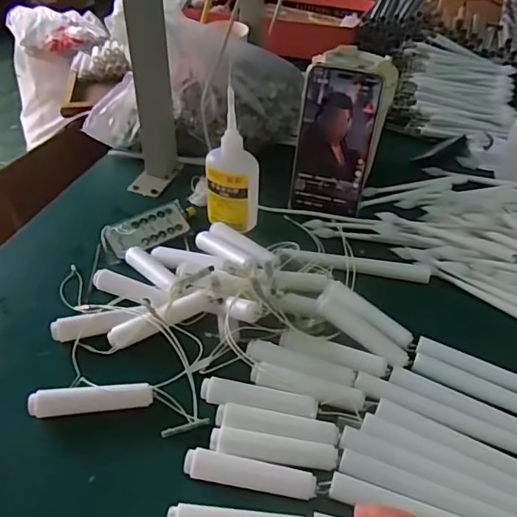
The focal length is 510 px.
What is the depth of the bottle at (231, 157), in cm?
52.5
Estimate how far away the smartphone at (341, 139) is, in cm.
54.5
